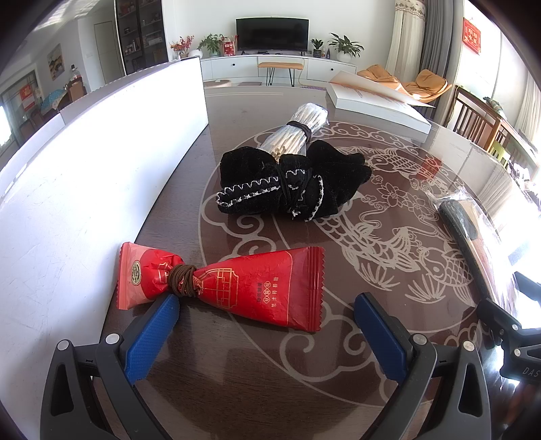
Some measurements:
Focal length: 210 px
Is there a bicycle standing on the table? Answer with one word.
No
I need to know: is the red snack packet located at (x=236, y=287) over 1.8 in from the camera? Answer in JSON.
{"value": true}
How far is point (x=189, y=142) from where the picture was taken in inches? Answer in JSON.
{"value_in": 8.2}
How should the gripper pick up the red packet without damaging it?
Grip it gently around its narrow tied middle and avoid squeezing too hard.
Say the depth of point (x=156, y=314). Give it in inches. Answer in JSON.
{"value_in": 3.3}
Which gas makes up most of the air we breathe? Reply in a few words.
Nitrogen gas
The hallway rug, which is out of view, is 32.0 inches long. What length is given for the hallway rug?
32.0 inches
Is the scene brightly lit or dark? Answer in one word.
Bright
